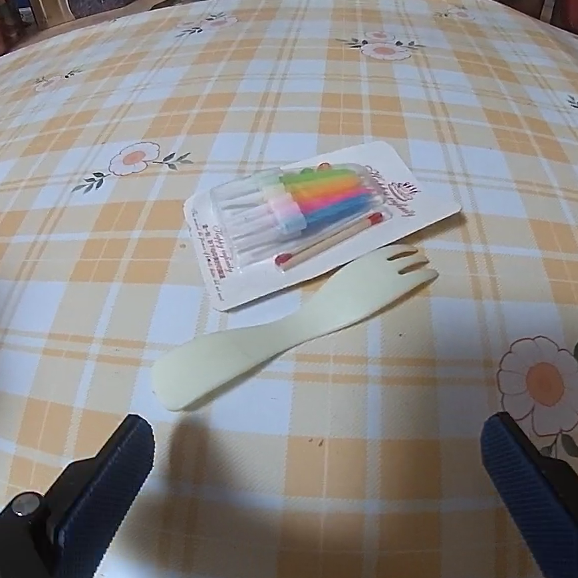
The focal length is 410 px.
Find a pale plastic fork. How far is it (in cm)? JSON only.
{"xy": [376, 279], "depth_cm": 14.8}
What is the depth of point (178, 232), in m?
0.170
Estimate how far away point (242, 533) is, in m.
0.108
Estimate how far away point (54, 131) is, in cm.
22.9
